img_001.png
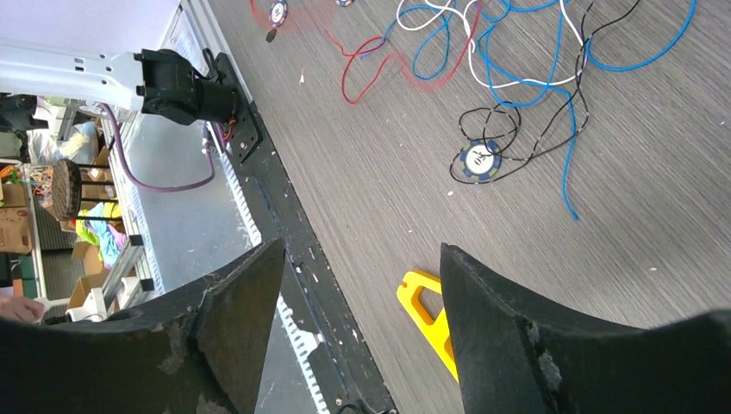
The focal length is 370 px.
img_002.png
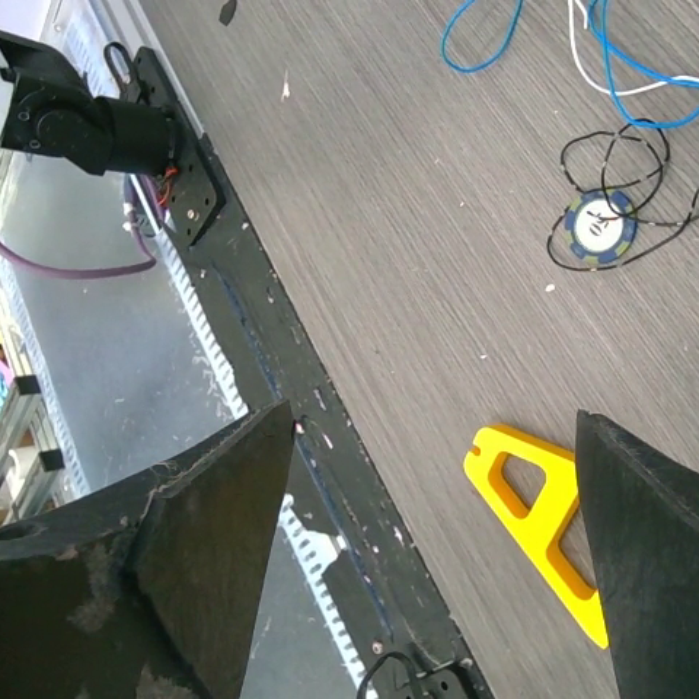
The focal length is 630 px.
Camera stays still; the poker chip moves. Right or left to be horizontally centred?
Left
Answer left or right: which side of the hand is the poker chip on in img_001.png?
Right
